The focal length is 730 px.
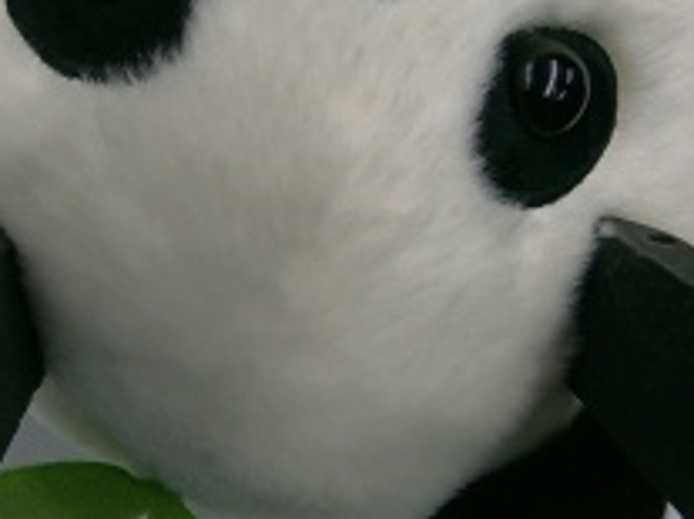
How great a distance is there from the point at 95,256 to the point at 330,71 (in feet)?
0.110

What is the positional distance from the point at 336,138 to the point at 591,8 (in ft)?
0.100

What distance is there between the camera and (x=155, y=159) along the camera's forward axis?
0.080 m

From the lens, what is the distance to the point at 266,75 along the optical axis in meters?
0.081

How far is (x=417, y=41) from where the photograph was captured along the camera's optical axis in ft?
0.245

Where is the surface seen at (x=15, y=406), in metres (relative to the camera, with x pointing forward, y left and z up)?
(0.081, 0.038, -0.017)

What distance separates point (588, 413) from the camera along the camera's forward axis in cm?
10.0

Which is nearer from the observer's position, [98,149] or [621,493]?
[98,149]

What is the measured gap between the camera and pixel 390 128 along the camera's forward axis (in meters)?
0.075

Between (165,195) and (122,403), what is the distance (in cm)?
2.7

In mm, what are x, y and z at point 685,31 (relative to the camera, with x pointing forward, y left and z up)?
(85, -37, 25)

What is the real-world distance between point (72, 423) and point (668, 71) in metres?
0.085

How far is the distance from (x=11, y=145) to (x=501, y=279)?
0.185ft

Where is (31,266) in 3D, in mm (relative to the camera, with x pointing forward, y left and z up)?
(82, 37, -1)

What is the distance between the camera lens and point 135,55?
73 mm

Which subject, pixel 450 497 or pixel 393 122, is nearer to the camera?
pixel 393 122

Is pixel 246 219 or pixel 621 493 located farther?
pixel 621 493

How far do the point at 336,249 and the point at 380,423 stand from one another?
2.1 centimetres

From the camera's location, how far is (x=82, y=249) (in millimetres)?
79

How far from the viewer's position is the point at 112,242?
0.078 metres

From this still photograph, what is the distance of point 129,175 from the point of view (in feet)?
0.251
